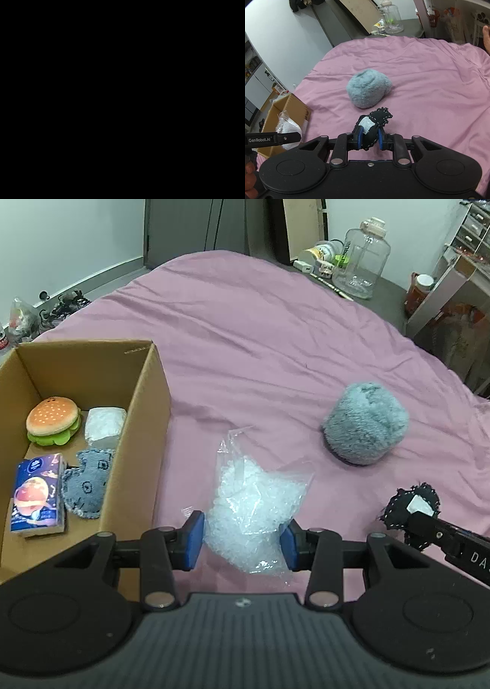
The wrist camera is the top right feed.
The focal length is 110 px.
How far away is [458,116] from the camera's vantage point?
0.18 meters

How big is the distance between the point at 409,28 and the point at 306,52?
4.319 feet

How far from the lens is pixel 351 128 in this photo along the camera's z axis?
0.806 ft

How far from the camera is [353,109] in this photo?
0.28 m

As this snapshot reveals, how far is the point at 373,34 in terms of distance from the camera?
677mm

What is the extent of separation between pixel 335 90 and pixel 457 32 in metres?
0.77

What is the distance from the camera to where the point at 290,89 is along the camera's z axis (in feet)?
4.00

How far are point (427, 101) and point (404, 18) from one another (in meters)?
0.89

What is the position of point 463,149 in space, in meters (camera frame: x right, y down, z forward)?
(0.163, 0.085, 0.137)

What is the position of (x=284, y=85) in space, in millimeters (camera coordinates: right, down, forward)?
(-1100, -199, 1131)

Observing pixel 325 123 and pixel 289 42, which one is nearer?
pixel 325 123

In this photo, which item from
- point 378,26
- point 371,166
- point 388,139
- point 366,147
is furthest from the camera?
point 378,26

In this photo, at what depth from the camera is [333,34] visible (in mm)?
1344

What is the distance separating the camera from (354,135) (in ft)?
0.35

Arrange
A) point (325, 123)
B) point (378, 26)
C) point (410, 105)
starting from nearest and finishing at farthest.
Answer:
point (410, 105) → point (325, 123) → point (378, 26)

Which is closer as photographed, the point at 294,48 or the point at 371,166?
the point at 371,166

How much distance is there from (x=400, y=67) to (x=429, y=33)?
0.44 metres

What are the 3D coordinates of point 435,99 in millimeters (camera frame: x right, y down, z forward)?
(140, -3, 221)

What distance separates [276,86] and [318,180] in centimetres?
205.6

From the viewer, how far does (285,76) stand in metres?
1.12

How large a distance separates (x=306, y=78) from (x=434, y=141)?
1.960ft

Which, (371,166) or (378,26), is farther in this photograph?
(378,26)

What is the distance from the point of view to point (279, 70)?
102.4 centimetres
